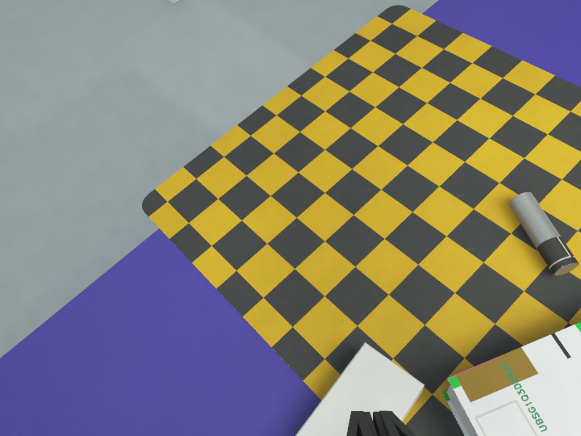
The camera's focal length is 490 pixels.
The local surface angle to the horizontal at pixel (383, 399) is 0 degrees.
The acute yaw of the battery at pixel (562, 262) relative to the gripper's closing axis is 76 degrees.
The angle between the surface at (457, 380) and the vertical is 90 degrees.
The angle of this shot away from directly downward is 33 degrees.
